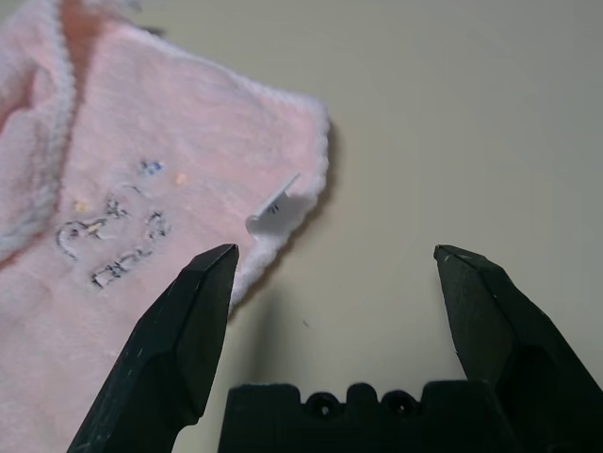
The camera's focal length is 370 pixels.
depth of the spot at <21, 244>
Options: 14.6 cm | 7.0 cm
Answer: 14.6 cm
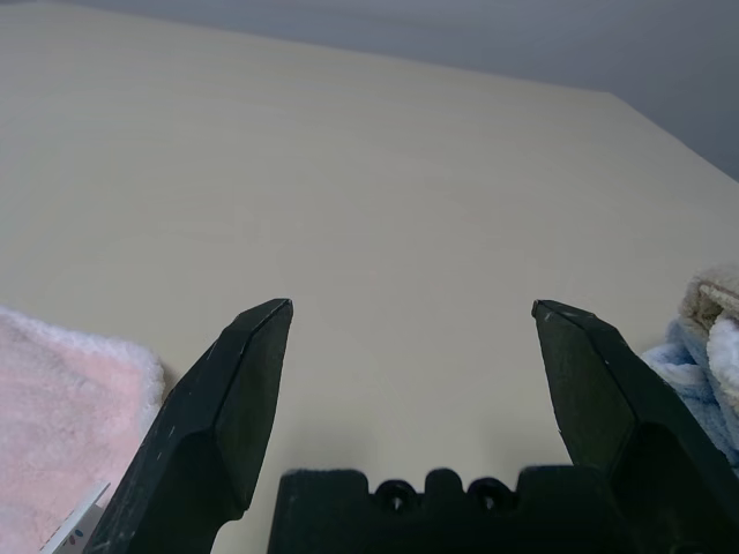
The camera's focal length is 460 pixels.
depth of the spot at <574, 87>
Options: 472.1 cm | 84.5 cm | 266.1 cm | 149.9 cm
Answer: 84.5 cm
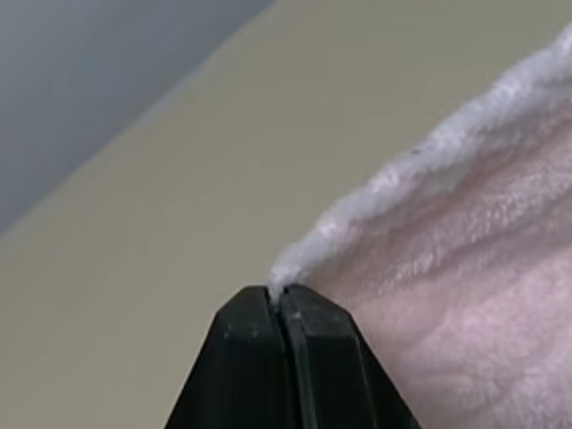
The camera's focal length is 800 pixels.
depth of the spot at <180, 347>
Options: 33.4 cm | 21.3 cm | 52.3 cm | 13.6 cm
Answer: 52.3 cm
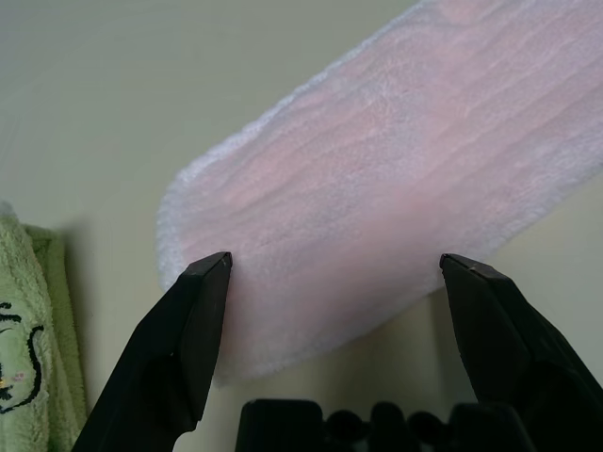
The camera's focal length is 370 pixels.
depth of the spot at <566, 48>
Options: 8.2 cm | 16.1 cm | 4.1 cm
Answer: 16.1 cm
